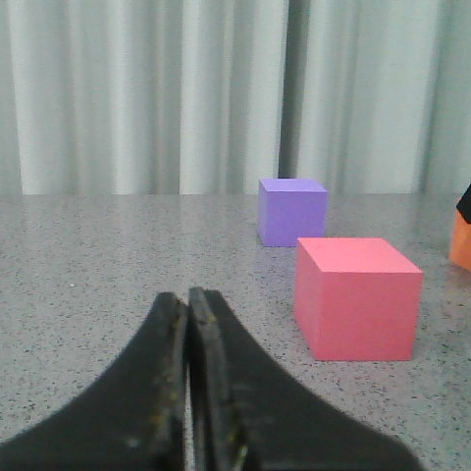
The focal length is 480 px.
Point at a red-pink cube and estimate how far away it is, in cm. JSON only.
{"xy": [356, 287], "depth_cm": 28.7}
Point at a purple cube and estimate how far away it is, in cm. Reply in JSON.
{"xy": [290, 203], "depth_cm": 48.1}
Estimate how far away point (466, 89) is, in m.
0.72
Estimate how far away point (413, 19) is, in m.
0.66
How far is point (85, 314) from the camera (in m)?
0.36
